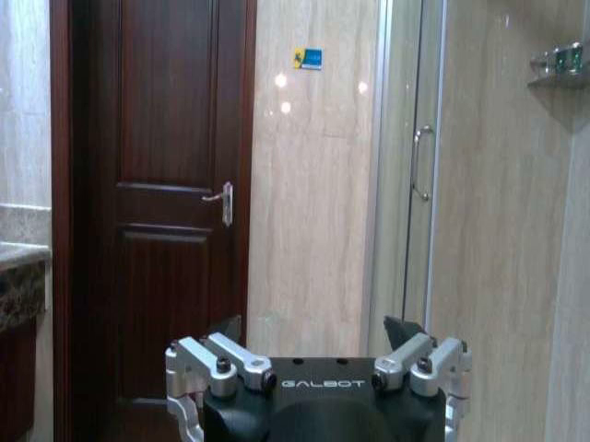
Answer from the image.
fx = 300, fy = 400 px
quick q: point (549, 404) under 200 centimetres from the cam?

yes

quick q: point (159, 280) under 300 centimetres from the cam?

yes

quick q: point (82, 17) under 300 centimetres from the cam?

yes

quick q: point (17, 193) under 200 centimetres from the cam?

yes

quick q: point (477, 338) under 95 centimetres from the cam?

no

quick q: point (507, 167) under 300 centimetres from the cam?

yes

